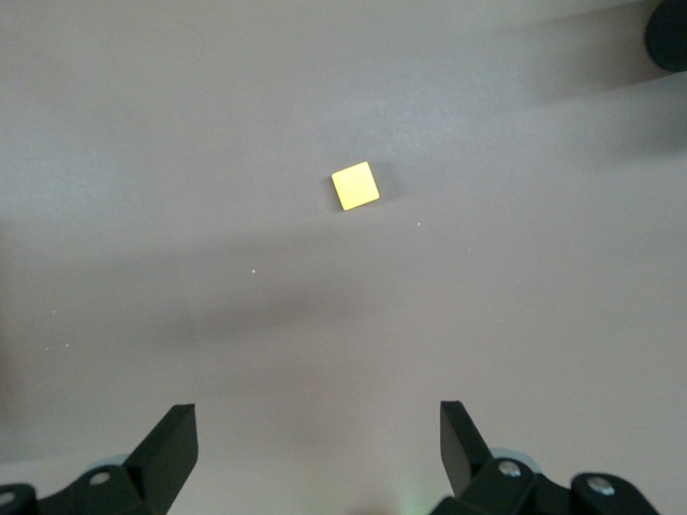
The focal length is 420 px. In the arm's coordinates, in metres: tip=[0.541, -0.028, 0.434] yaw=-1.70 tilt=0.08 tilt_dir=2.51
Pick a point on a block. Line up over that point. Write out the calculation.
Block: pixel (355, 186)
Where the gripper would land: (347, 244)
Gap right in the picture ≈ 0.013 m
Gap up in the picture ≈ 0.082 m
Picture right, in the arm's axes = (cos(yaw), sin(yaw)) = (cos(-1.70), sin(-1.70)) = (-0.129, -0.992)
Picture up, in the arm's axes = (-sin(yaw), cos(yaw)) = (0.992, -0.129)
Move = gap right × picture right + gap up × picture up = 0.013 × (-0.129, -0.992) + 0.082 × (0.992, -0.129) = (0.080, -0.023) m
New position = tip + move = (0.541, -0.028) + (0.080, -0.023) = (0.621, -0.051) m
Distance to move = √(0.080² + (-0.023)²) = 0.083 m
Lined up before moving (within 0.02 m)? 0.083 ≥ 0.02, so no
